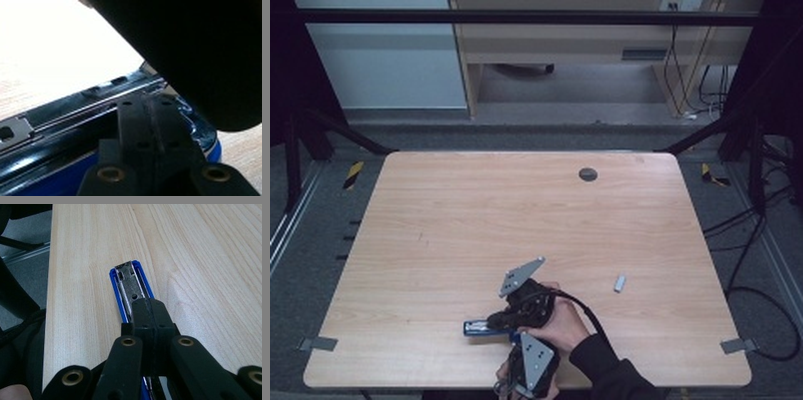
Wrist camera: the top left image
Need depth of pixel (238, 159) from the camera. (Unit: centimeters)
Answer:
13.7 cm
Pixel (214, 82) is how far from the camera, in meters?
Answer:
0.061 m
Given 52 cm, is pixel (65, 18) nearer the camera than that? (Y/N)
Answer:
Y
